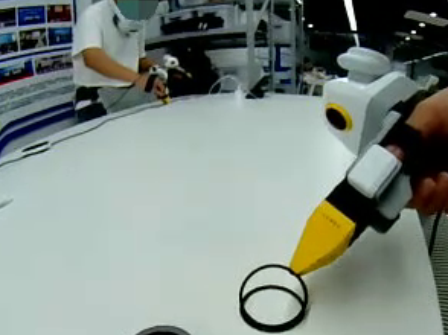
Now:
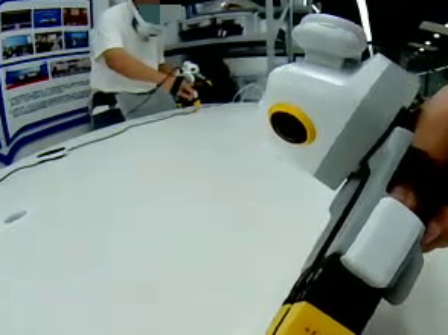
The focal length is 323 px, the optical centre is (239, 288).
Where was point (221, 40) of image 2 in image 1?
[202, 33]
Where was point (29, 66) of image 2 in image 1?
[14, 63]
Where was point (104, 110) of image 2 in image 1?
[86, 104]
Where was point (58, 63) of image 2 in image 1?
[42, 59]
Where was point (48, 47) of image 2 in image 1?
[32, 44]
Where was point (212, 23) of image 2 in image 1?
[193, 16]
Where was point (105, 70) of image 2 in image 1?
[84, 69]
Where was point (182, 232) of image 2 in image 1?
[144, 209]
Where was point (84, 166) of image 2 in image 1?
[66, 158]
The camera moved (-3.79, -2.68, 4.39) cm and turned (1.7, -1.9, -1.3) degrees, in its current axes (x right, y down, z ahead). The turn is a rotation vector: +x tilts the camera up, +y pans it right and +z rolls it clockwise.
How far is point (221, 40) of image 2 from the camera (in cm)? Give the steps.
Same point in image 1: (202, 33)
Lens distortion: too large to triangulate
Estimated depth ≈ 189.1 cm
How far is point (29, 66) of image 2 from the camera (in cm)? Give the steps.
Same point in image 1: (14, 63)
Lens distortion: too large to triangulate
Estimated depth ≈ 151.4 cm
